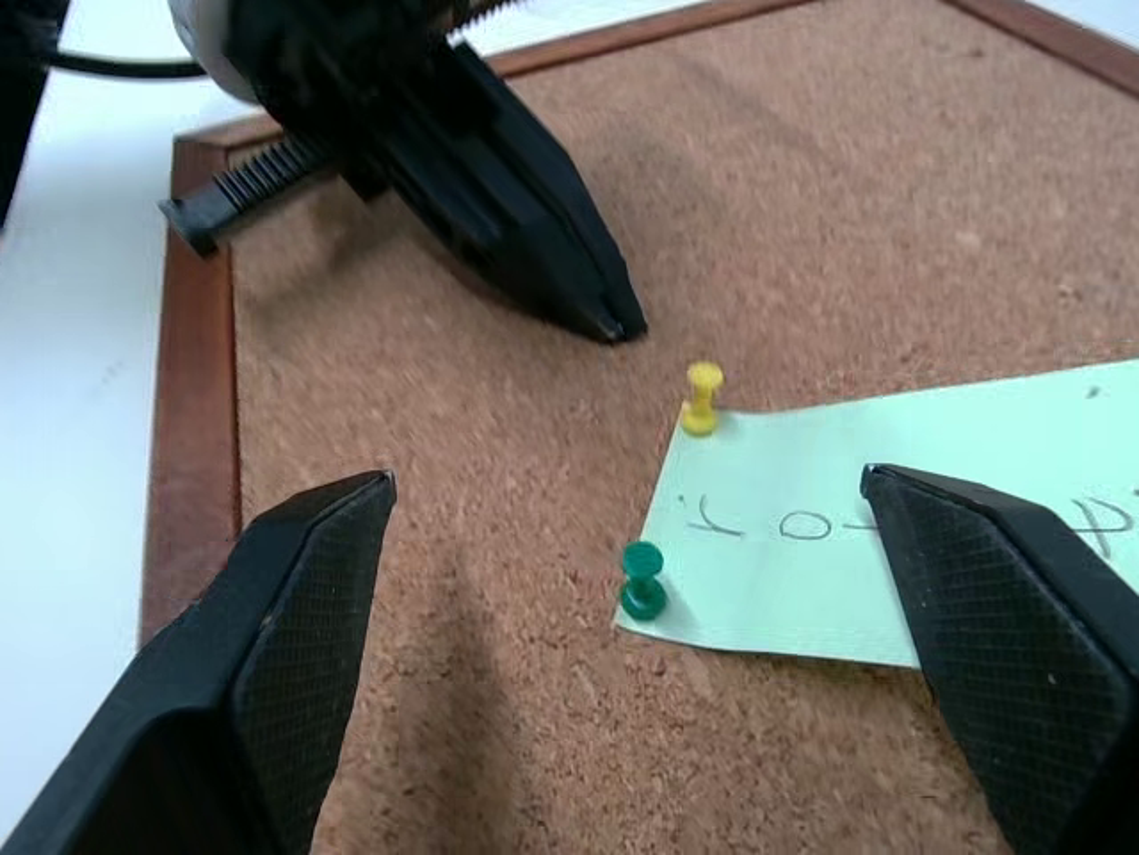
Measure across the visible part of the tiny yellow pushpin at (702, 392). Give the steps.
Actual size ≈ 1.5 cm
Edge pixels: (696, 435), (707, 362)
Apparent size = √((707 - 696)² + (435 - 362)²) = 74 px
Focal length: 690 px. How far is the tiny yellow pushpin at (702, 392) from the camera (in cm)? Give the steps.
Depth = focal length · actual size / apparent size = 690 · 1.5 / 74 = 14.0 cm
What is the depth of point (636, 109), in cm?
22.7
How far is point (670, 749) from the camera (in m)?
0.104
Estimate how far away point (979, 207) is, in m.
0.177
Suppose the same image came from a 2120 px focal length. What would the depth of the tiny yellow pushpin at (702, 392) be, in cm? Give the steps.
Depth = focal length · actual size / apparent size = 2120 · 1.5 / 74 = 43.0 cm
